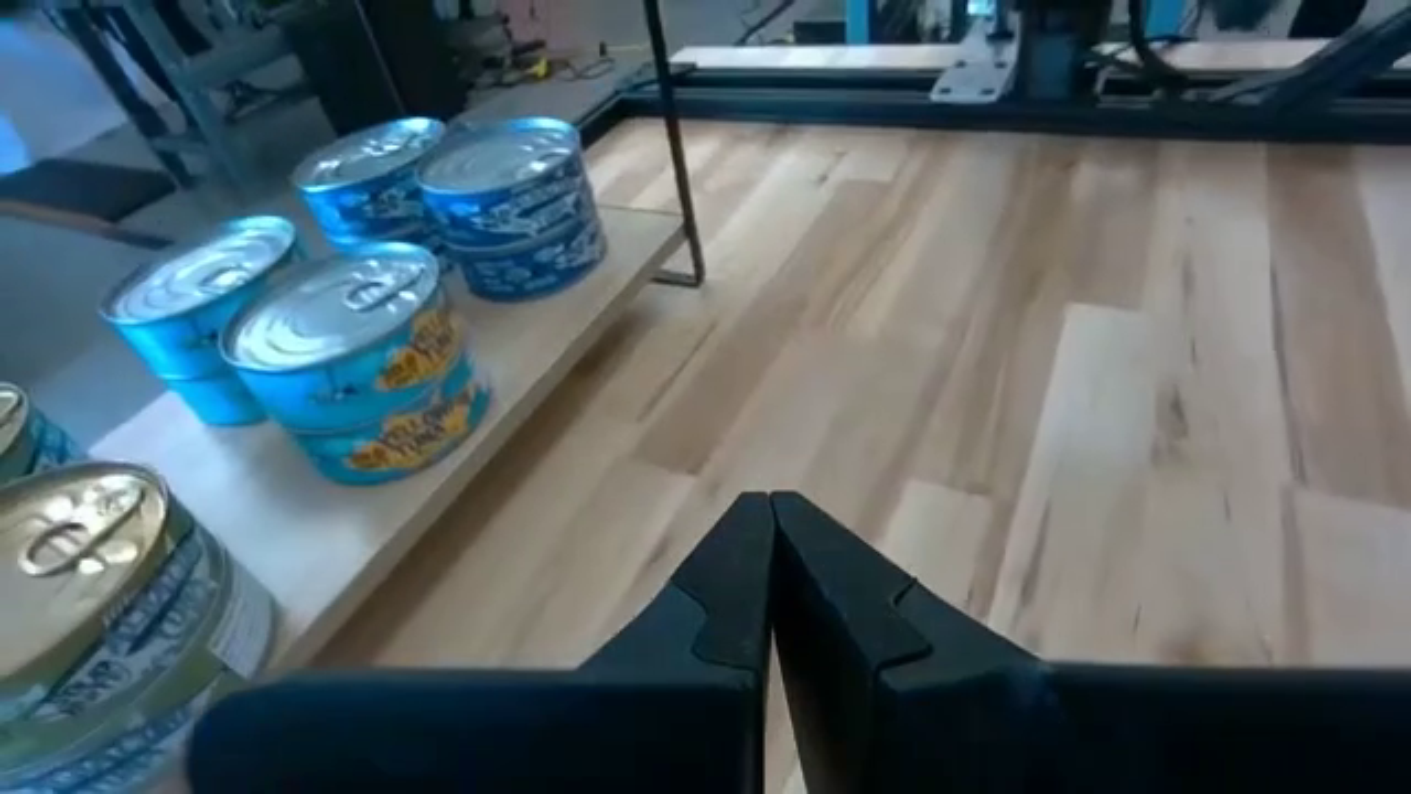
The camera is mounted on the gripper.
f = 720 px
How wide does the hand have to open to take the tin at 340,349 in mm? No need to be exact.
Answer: 77
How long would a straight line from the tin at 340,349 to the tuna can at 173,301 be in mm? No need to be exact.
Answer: 110
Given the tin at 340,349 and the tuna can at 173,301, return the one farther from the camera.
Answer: tuna can
